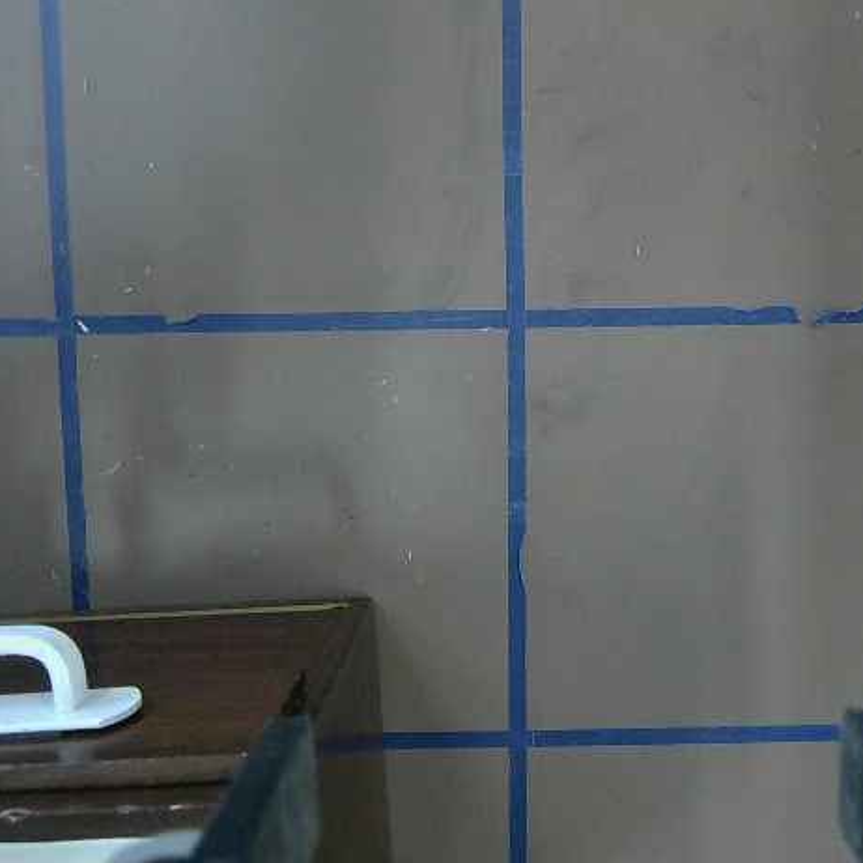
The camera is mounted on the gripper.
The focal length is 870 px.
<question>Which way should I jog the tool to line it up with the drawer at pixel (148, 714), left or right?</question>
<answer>left</answer>
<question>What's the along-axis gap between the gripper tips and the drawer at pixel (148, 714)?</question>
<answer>18.7 cm</answer>
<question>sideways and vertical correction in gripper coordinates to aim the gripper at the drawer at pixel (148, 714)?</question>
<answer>left: 16.1 cm and down: 8.5 cm</answer>
